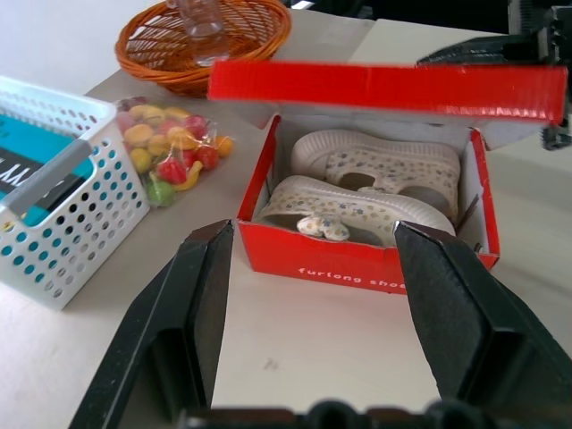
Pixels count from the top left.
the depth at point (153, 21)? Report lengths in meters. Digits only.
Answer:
0.567
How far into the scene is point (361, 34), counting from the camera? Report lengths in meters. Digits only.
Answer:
0.611
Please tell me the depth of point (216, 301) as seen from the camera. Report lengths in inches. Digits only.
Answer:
3.1
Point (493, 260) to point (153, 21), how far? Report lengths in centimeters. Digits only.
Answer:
59.6
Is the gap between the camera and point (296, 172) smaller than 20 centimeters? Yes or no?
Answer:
No.
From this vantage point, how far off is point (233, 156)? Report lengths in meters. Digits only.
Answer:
0.446
